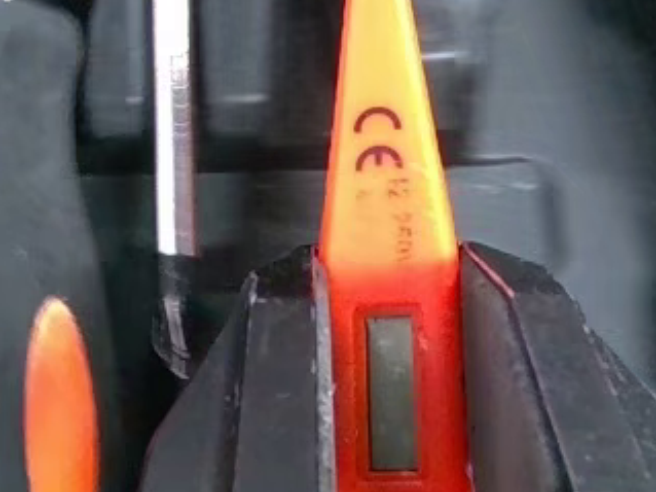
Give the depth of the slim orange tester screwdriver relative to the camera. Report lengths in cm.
9.1
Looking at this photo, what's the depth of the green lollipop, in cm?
not in this picture
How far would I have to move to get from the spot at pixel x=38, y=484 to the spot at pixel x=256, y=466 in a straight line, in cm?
3.8
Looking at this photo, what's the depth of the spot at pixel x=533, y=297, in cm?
7.9
